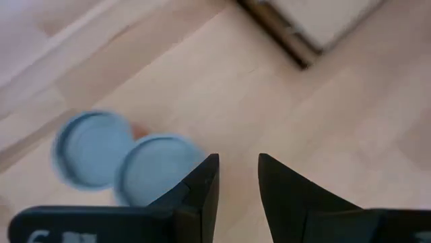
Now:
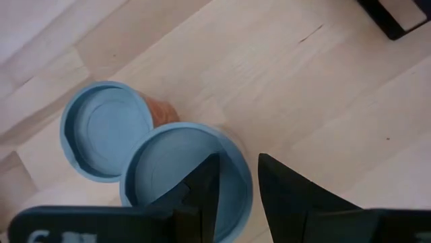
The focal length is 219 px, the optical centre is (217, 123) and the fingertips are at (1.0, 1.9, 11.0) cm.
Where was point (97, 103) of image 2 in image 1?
[83, 129]
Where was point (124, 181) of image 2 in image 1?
[115, 187]
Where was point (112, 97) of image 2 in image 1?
[96, 123]
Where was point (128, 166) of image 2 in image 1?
[117, 174]
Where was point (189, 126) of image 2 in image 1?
[166, 136]
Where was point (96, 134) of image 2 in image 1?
[83, 153]
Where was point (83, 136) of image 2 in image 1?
[71, 156]
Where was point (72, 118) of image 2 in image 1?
[62, 142]
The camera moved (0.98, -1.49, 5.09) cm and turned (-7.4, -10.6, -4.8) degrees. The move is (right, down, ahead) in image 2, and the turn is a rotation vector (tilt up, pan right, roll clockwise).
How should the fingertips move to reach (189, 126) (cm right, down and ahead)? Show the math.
In image 1: (166, 136)
Lens distortion: small
Corrected for the turn = (166, 136) rotated by (7.4, 10.6, 4.8) degrees = (208, 105)
Shift in y = 105 - 126 = -21 px
Pixels from centre = 105 - 123 = -18 px
Depth = (focal length * move down - pixels from centre * move ahead) / shift = (219 * (-1.49) - (-18) * 5.09) / (-21) = (-326.31 - (-91.62)) / (-21) = -234.69 / (-21) = 11.2 cm
Right of the camera = (x - centre x) * depth / focal length = (189 - 217) * 11.2 / 219 = -1.4 cm
Down from the camera = (y - centre y) * depth / focal length = (126 - 123) * 11.2 / 219 = 0.2 cm
Offset = (right, down, depth) - fingertips = (-1.4, 0.2, 11.2) - (1.0, 1.9, 11.0) = (-2.4, -1.7, 0.2) cm
Is that point where the fingertips would close? maybe
